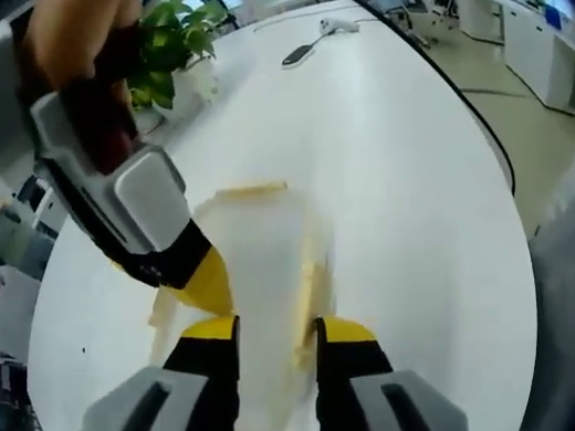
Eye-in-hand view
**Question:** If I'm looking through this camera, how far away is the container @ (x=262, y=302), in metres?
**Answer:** 0.202 metres

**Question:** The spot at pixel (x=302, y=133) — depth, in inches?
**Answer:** 12.1 inches

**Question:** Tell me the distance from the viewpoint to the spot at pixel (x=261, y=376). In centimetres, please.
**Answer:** 16.4 centimetres

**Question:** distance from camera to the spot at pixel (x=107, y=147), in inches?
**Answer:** 2.2 inches

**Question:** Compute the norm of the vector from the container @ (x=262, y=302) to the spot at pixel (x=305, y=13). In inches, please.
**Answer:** 51.5 inches

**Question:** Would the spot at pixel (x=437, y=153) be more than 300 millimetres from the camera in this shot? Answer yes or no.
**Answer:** no

